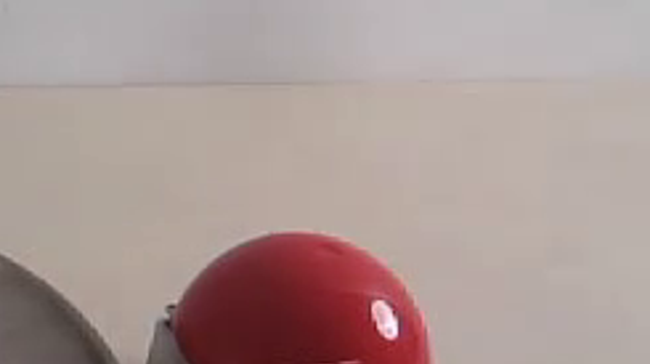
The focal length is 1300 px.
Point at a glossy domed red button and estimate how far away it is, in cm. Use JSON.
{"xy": [298, 328], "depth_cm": 44.2}
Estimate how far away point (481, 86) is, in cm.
82.3
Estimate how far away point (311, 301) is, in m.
0.446
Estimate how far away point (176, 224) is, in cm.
60.1
